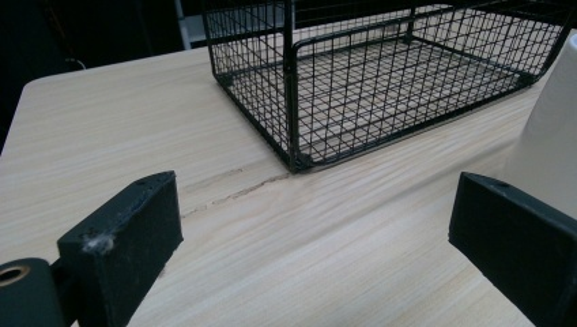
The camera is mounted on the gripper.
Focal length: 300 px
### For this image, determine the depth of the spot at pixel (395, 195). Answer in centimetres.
The spot at pixel (395, 195) sits about 20.3cm away.

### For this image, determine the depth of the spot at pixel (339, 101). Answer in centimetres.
The spot at pixel (339, 101) sits about 30.3cm away.

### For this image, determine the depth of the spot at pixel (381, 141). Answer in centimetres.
The spot at pixel (381, 141) sits about 24.4cm away.

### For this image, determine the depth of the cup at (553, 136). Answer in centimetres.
The cup at (553, 136) sits about 14.7cm away.

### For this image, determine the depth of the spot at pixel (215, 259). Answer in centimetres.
The spot at pixel (215, 259) sits about 16.6cm away.

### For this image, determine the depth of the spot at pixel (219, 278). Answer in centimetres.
The spot at pixel (219, 278) sits about 15.7cm away.

